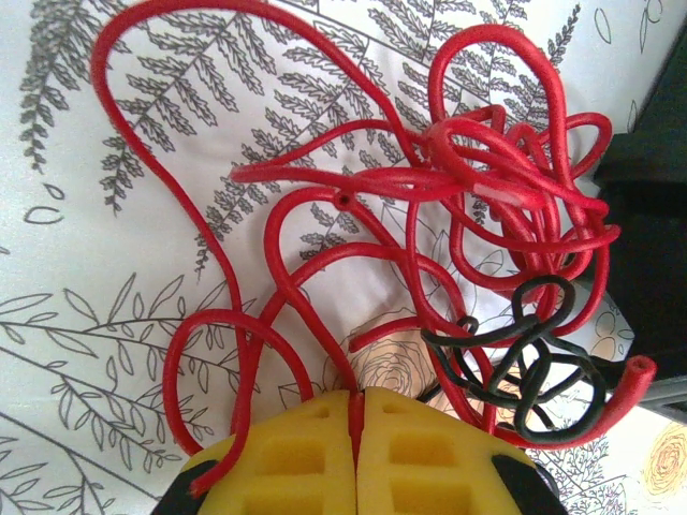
Give me the range from the camera to the spot at pixel (527, 274).
(1) 9.0 cm (2) 4.6 cm
=> (1) 9.0 cm
Say whether the spot at pixel (118, 408) is located less than 10 cm from the camera that shot this.
(1) No (2) Yes
=> (2) Yes
From the camera, how far is the spot at pixel (340, 137)?
(1) 4.2 cm (2) 8.6 cm
=> (2) 8.6 cm
distance from the spot at pixel (527, 274) to the spot at pixel (186, 172)?
(1) 10.2 cm (2) 7.2 cm (3) 14.4 cm
=> (2) 7.2 cm
